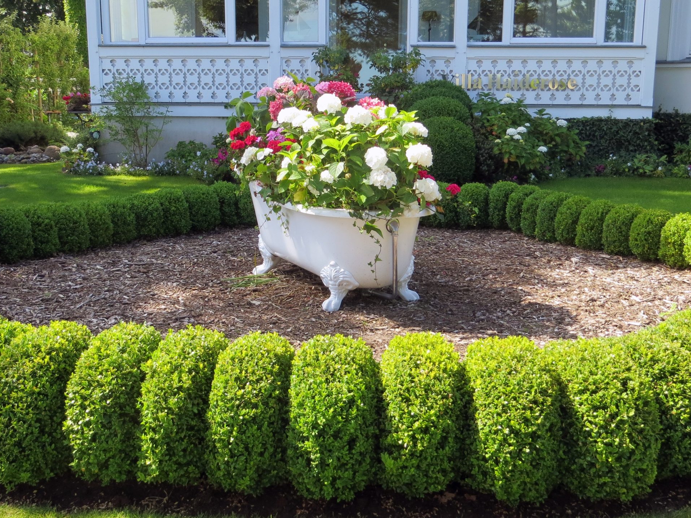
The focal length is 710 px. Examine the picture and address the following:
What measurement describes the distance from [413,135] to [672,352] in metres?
2.39

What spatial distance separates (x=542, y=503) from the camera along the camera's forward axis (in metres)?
3.29

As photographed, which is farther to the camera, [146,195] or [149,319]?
[146,195]

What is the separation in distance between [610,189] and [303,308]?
22.1 feet

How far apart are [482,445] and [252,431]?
102 cm

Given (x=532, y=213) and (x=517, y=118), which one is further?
(x=517, y=118)

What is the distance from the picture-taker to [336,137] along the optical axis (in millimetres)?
5097

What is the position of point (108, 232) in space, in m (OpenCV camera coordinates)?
(-2.60, -0.29, 7.81)

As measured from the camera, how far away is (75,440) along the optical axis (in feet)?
10.6

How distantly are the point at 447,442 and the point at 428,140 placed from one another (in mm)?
7721

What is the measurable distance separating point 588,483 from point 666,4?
499 inches

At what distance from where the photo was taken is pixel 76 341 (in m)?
3.59

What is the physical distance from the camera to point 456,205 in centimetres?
888

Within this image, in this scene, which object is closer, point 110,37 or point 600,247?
point 600,247

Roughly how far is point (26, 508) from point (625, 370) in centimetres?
285

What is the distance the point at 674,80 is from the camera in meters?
13.3

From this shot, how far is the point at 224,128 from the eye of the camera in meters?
12.7

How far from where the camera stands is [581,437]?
10.4 feet

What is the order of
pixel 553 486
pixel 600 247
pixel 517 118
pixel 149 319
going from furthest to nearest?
pixel 517 118
pixel 600 247
pixel 149 319
pixel 553 486

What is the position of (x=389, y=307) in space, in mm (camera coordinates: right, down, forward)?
(349, 387, 5654)

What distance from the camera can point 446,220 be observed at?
903 cm

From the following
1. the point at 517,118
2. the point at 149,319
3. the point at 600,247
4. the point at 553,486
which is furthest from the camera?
the point at 517,118

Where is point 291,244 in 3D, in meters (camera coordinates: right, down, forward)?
(-0.45, -0.12, 5.88)
